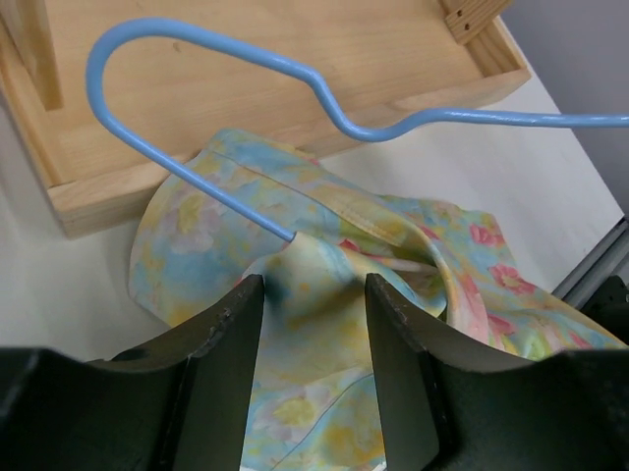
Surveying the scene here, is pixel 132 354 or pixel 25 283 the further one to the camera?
pixel 25 283

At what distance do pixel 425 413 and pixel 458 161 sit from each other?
443mm

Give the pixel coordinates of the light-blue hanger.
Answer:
[202,39]

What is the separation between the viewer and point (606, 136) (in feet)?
2.132

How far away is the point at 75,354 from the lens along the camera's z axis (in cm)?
23.6

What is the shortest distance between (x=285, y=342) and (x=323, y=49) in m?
0.359

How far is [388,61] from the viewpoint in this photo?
0.460m

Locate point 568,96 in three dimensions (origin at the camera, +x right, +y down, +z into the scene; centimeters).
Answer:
(44.7, -24.6, 66.5)

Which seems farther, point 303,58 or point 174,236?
point 303,58

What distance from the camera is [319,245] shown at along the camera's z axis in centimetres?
14.3

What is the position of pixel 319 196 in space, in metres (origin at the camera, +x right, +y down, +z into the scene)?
(0.002, -0.020, 0.194)

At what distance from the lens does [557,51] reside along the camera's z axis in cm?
65.3

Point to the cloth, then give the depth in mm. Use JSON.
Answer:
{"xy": [314, 373], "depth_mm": 166}

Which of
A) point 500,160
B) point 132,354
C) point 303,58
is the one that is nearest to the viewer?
point 132,354

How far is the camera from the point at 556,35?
25.45 inches

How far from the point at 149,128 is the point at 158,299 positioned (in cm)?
14.9

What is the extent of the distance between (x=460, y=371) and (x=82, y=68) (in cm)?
34.8

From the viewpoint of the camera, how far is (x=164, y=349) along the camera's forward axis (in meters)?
0.077

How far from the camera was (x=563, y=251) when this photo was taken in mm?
507
